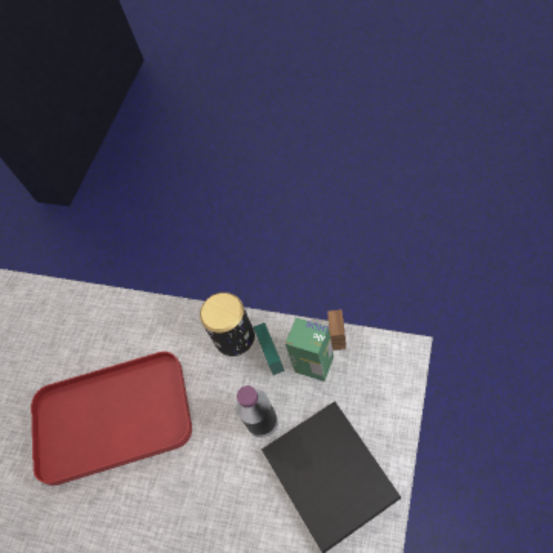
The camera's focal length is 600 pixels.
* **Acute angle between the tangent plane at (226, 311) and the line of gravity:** 90°
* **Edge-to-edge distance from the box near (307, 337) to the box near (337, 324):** 0.010 meters
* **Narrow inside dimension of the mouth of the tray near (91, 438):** 0.168 meters
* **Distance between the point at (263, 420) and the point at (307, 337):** 0.144 meters
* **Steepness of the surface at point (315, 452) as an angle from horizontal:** 0°
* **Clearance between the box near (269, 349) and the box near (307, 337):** 0.018 meters
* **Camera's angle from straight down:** 31°
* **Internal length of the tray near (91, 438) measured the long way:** 0.257 meters
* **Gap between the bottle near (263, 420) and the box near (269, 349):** 0.056 meters
